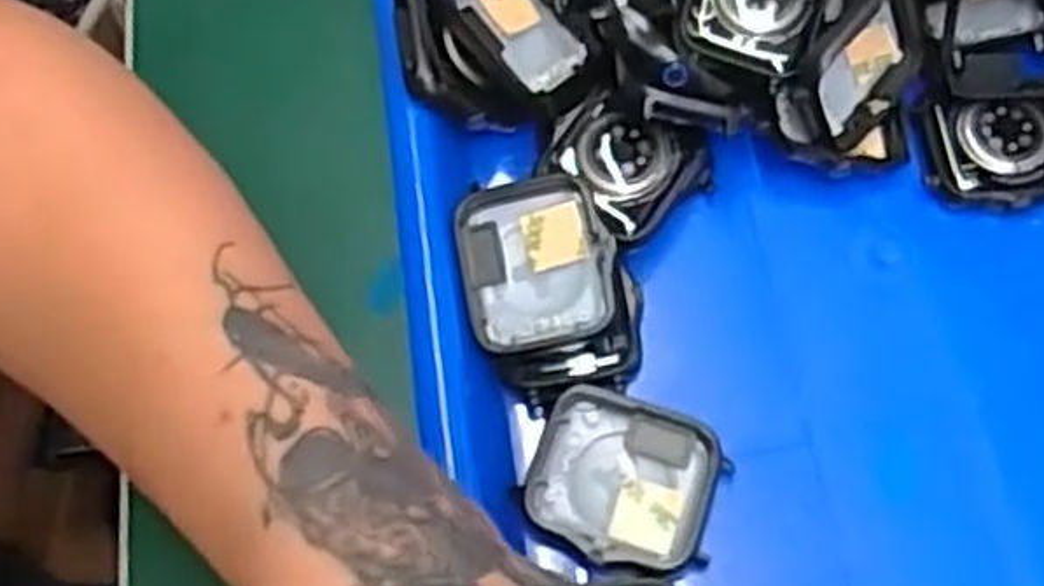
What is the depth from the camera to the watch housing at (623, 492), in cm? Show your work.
Edge pixels: (530, 460), (708, 520)
Physical span parallel to the image plane ≈ 4.6 cm
Span in pixels = √((708 - 530)² + (520 - 460)²) = 188 px
Focal length ≈ 1190 px
Depth = focal length × physical span / span in pixels = 1190 × 4.6 / 188 = 29.1 cm
